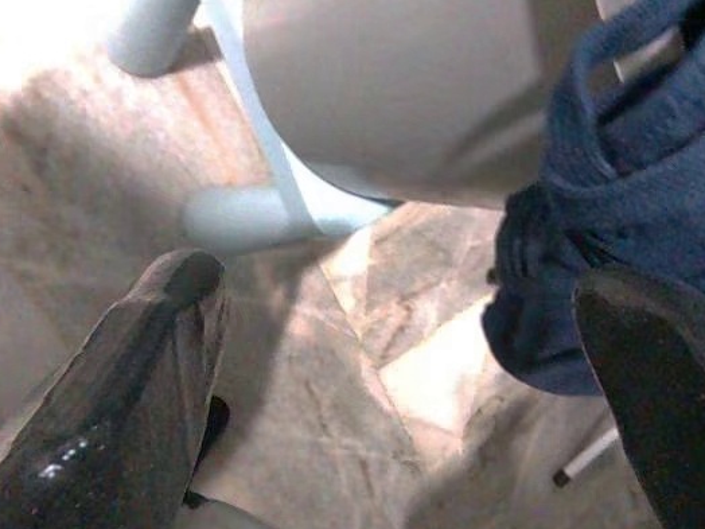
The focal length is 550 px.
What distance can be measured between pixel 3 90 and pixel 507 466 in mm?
960

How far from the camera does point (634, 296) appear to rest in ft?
0.27

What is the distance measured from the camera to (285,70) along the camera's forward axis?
0.31m

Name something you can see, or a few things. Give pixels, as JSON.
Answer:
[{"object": "navy cloth", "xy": [662, 175]}]

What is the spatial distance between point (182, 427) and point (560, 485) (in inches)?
47.68

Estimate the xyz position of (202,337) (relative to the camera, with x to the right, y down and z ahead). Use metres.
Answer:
(-0.022, 0.011, 0.081)

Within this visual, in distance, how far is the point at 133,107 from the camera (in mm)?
586

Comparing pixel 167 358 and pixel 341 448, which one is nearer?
pixel 167 358

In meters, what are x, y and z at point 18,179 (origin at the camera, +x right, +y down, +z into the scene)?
(-0.329, -0.084, 0.543)

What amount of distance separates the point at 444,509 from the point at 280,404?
0.40 metres

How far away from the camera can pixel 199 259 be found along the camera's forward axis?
0.09 meters

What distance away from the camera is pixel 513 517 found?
1.03 metres

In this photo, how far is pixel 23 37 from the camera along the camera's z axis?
0.53 metres

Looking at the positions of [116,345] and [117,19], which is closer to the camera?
[116,345]

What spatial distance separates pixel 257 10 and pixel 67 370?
0.966 ft

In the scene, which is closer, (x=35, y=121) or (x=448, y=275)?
(x=35, y=121)

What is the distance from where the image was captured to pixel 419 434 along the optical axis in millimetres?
878

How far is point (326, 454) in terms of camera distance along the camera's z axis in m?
0.78
